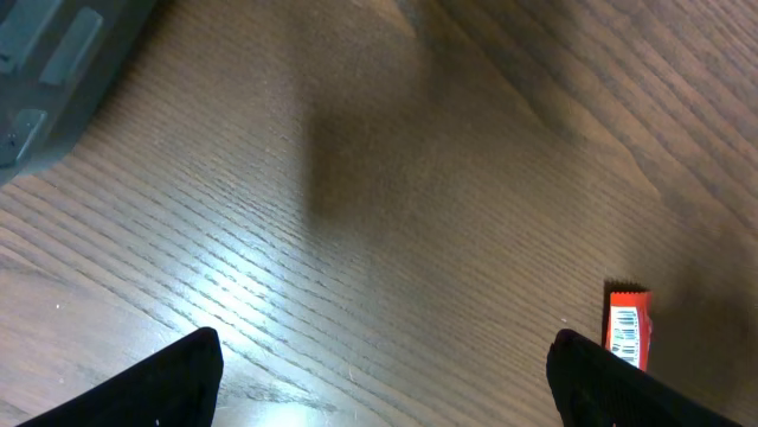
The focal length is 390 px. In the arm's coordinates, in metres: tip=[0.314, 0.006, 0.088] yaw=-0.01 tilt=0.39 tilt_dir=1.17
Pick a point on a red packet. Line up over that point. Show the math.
Red packet: at (630, 325)
Spot straight below the gripper: (349, 261)
Offset right in the picture ≈ 0.158 m
Offset up in the picture ≈ -0.040 m
Picture right, in the arm's axes = (cos(yaw), sin(yaw)) = (cos(-0.01), sin(-0.01)) = (1.000, -0.010)
Picture up, in the arm's axes = (-sin(yaw), cos(yaw)) = (0.010, 1.000)
Move = offset right × picture right + offset up × picture up = 0.158 × (1.000, -0.010) + (-0.040) × (0.010, 1.000) = (0.158, -0.042) m
New position = tip + move = (0.314, 0.006) + (0.158, -0.042) = (0.472, -0.036) m
Distance to move = √(0.158² + (-0.042)²) = 0.163 m
Lined up already (within 0.02 m)? 0.163 ≥ 0.02, so no
